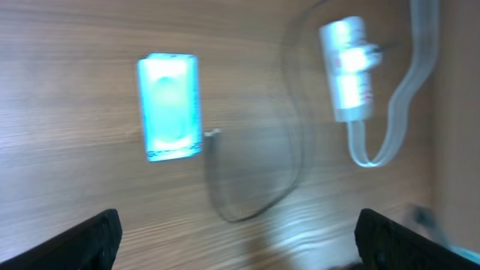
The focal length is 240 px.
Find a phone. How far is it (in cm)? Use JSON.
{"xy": [169, 88], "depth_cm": 35.1}
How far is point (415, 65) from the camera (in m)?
0.666
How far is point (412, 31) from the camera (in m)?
0.656
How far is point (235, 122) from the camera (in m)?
0.410
